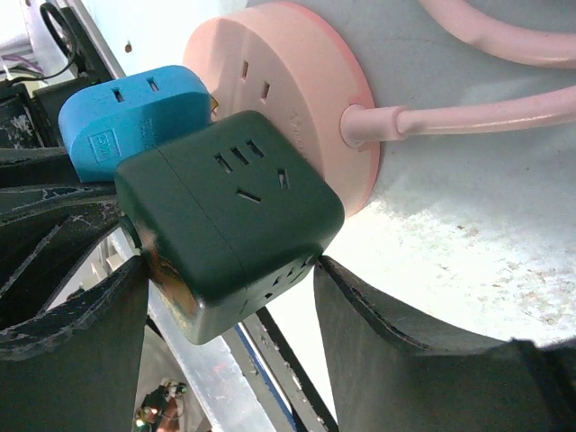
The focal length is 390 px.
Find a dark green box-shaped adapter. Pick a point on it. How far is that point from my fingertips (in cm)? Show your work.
Where the fingertips would meet: pixel (234, 263), depth ≈ 14.9 cm
Dark green box-shaped adapter: pixel (234, 211), depth ≈ 11.5 cm
Forward = object depth − fingertip depth = 11.5 − 14.9 = -3.4 cm
Right of the fingertips ≈ 0.0 cm
Down from the fingertips ≈ -2.0 cm
Total distance = √(forward² + right² + down²) = √((-3.4)² + 0.0² + (-2.0)²) = 3.9 cm
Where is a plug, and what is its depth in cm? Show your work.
Location: (136, 112)
Opposite edges: (68, 151), (196, 77)
Size in pixels = √((196 − 68)² + (151 − 77)²) = 148 px
True size ≈ 5.3 cm
Distance from the camera = focal length × true size ÷ size in pixels = 390 × 5.3 ÷ 148 = 14.0 cm
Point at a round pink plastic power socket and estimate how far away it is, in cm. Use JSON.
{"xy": [271, 60], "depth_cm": 12.9}
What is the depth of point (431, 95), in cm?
11.7
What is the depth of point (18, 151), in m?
0.137
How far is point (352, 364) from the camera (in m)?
0.082
